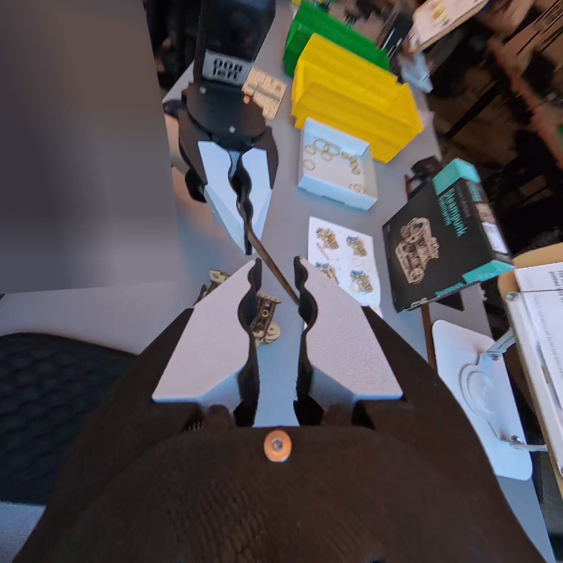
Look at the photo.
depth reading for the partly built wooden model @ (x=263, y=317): 27.6 cm
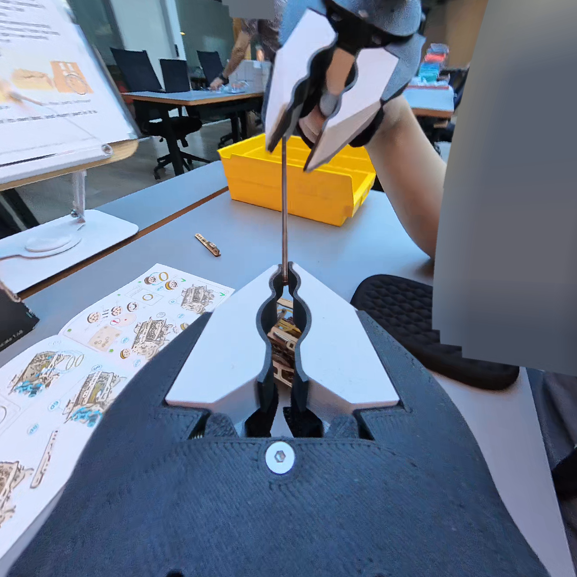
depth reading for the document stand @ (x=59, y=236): 41.1 cm
